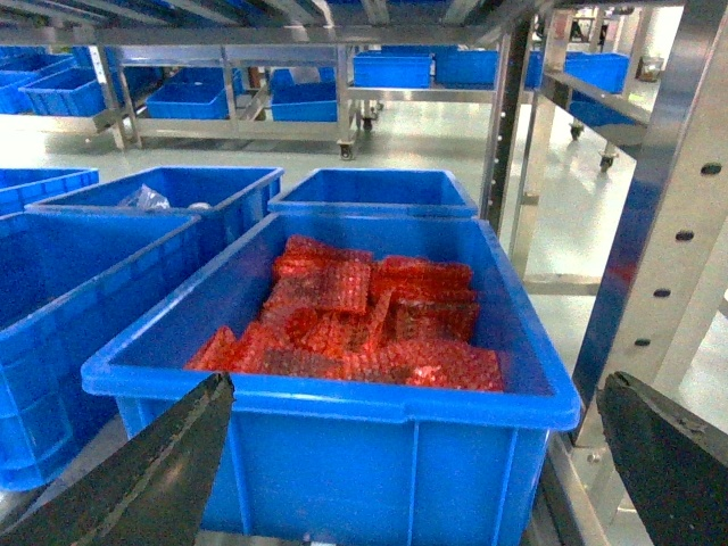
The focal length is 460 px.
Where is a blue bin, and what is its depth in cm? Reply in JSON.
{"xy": [345, 192], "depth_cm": 119.4}
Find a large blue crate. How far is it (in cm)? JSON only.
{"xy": [353, 463], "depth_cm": 32.6}
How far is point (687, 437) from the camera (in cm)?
7.7
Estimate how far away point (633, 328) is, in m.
0.387
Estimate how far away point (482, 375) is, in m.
0.446
